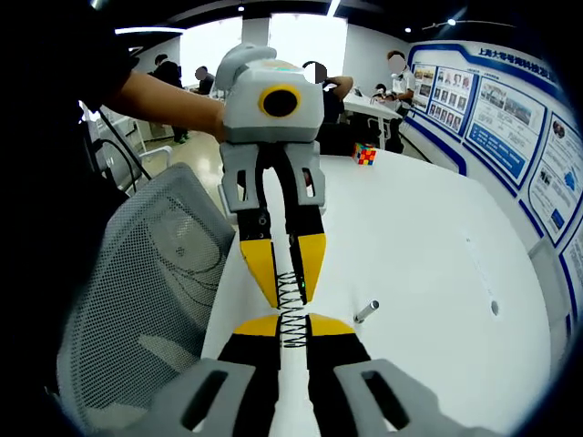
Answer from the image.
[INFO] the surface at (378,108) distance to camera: 1669 mm
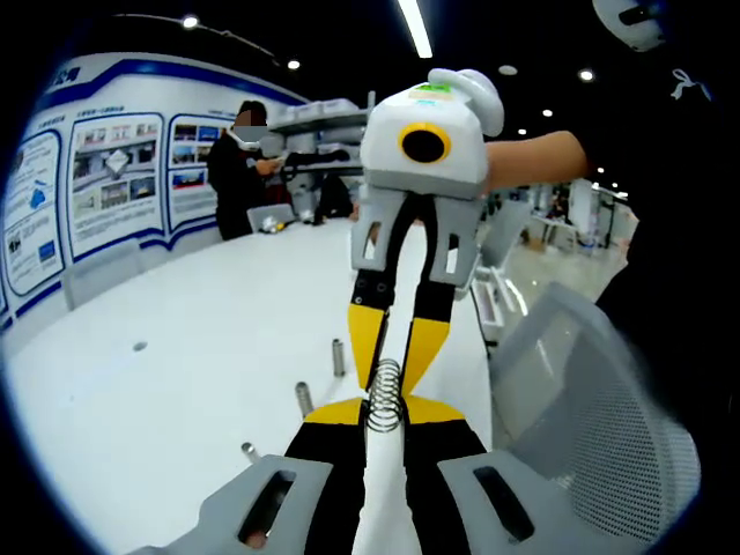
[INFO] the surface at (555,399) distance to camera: 208 mm
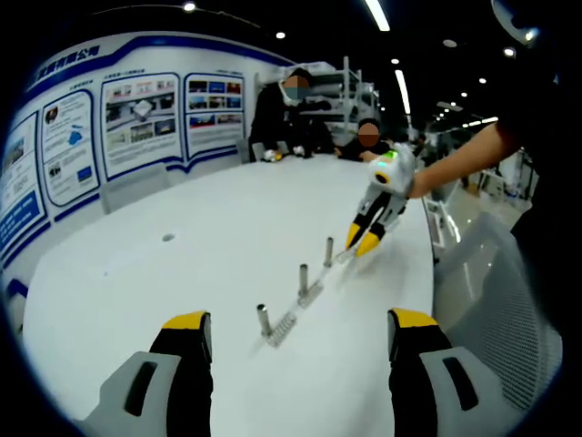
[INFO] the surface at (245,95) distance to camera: 2268 mm
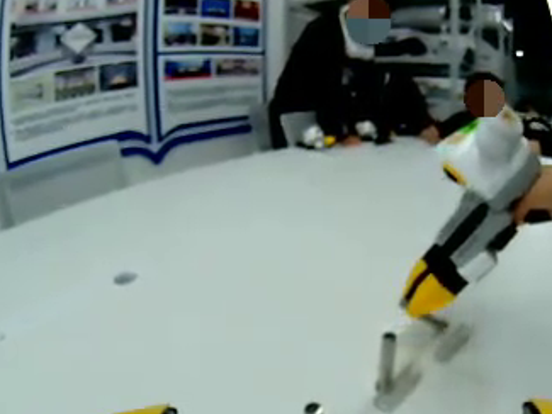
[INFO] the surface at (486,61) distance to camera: 2810 mm
